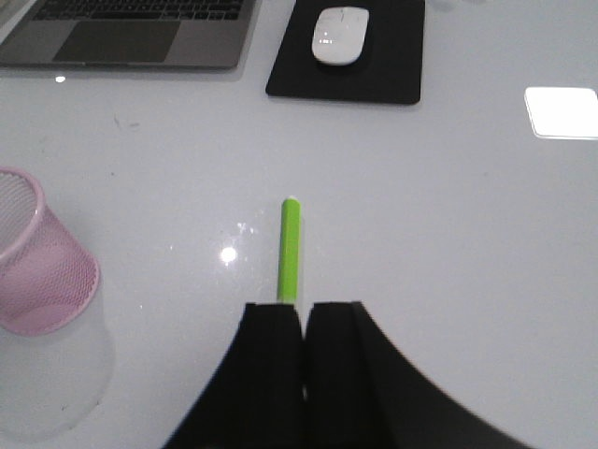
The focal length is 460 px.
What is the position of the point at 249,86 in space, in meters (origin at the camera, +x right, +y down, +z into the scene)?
(-0.051, -0.140, 0.509)

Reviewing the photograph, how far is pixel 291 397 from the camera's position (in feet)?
0.271

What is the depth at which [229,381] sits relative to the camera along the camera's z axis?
8.6 centimetres

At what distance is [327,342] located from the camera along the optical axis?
0.101 meters

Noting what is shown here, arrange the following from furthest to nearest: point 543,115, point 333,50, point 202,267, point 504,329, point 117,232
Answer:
1. point 333,50
2. point 543,115
3. point 117,232
4. point 202,267
5. point 504,329

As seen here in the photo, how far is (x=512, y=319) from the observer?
335 millimetres

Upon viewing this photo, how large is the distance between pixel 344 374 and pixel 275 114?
413 millimetres

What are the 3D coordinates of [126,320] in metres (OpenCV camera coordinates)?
(-0.130, 0.082, 0.354)

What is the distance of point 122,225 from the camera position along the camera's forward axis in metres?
0.407

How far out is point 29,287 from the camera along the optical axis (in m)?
0.308

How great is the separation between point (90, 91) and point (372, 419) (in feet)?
1.748

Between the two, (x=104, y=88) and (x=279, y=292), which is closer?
(x=279, y=292)

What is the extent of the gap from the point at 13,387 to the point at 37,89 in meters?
0.344

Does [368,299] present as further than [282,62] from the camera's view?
No

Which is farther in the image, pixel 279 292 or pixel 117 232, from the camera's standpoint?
pixel 117 232

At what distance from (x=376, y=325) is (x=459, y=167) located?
35.0 cm

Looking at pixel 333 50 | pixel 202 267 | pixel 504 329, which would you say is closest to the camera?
pixel 504 329

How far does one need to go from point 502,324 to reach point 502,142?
18.5 centimetres

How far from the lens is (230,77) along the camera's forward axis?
521mm

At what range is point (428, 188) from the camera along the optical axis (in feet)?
1.345

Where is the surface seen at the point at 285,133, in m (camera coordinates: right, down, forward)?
(-0.011, -0.081, 0.463)

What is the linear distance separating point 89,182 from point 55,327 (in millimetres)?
147

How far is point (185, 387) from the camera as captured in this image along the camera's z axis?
0.322 m
